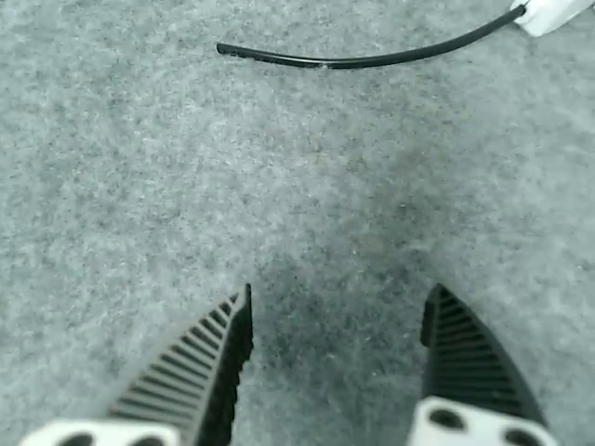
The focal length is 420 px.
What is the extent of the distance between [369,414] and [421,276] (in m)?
0.05

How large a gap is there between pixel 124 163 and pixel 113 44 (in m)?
0.06

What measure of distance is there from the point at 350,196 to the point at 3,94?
0.486 feet

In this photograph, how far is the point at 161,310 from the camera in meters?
0.15

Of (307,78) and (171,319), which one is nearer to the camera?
(171,319)

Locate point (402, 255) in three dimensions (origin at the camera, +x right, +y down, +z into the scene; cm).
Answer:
(4.0, 1.2, 15.8)

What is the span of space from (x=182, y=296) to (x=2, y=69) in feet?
0.41

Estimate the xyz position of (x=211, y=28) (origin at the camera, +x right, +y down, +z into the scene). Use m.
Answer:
(-0.037, -0.085, 0.184)

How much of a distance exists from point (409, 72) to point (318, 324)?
0.11 meters

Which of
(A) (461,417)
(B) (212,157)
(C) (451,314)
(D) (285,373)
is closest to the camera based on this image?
(A) (461,417)

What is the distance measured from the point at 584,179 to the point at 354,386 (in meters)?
0.12

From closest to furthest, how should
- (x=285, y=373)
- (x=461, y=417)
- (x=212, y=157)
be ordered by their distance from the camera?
1. (x=461, y=417)
2. (x=285, y=373)
3. (x=212, y=157)

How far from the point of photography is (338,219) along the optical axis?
16.2 cm

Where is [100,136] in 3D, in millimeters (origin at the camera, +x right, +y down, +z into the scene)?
(-78, -35, 168)

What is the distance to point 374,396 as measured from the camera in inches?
5.69

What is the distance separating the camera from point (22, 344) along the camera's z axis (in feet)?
0.48

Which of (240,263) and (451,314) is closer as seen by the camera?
(451,314)

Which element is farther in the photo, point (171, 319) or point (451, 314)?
point (171, 319)

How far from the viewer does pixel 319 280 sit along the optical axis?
155 mm

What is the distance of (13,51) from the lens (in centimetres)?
17.7

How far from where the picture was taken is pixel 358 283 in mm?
155

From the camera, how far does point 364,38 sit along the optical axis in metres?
0.18

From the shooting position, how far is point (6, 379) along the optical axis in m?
0.14
